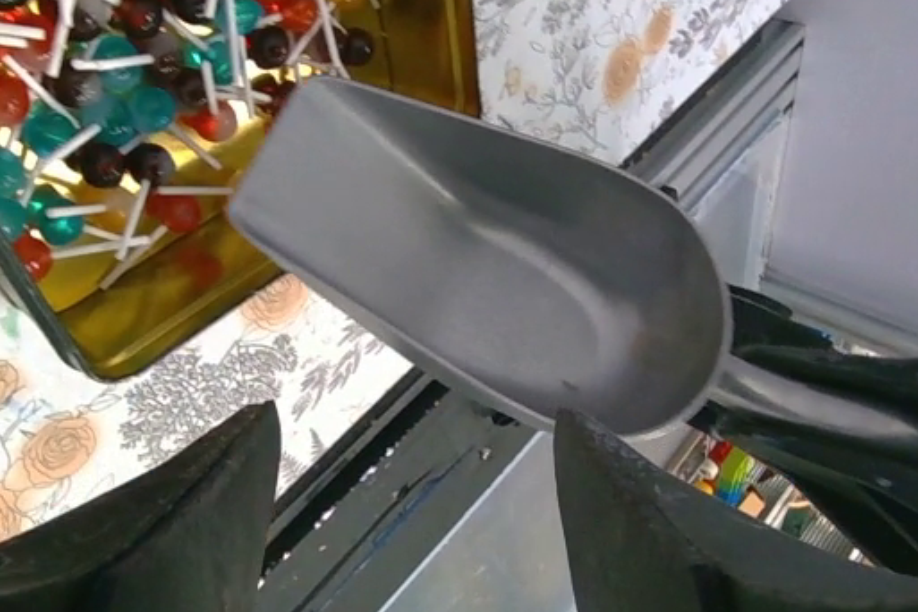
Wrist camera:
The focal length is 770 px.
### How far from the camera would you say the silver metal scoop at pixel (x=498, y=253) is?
~0.235 m

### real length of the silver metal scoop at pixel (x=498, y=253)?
~0.138 m

